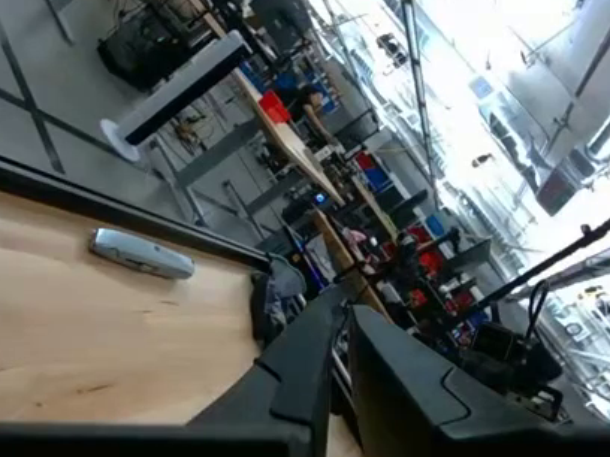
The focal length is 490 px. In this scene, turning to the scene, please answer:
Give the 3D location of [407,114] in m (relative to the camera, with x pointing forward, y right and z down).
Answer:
(4.338, 0.902, -1.011)

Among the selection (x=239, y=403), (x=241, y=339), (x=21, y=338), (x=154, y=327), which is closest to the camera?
(x=239, y=403)

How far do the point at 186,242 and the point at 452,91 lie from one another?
4101 millimetres

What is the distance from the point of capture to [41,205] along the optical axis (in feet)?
1.270

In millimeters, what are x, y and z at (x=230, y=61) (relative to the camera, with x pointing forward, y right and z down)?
(2532, -389, -869)

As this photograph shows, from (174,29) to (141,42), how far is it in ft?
0.884

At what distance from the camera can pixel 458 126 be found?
4310 millimetres

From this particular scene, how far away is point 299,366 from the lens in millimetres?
73

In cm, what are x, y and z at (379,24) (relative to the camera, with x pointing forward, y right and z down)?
(420.0, 63.1, -174.9)

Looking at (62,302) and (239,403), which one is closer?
(239,403)

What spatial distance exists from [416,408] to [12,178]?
38.1cm

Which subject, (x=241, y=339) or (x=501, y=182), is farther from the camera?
(x=501, y=182)

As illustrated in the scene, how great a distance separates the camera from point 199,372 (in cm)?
44.6

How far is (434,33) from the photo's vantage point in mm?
4143

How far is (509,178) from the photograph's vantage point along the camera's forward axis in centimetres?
427.7

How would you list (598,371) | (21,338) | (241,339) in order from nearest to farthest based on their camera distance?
1. (21,338)
2. (241,339)
3. (598,371)

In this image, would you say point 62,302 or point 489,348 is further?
point 489,348

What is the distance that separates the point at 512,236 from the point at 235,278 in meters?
4.107

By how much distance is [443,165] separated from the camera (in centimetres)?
436.7

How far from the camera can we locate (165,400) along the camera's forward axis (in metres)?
0.373

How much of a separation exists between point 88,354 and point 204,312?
20.7 centimetres

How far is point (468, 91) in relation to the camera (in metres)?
4.220

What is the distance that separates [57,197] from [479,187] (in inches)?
170.61
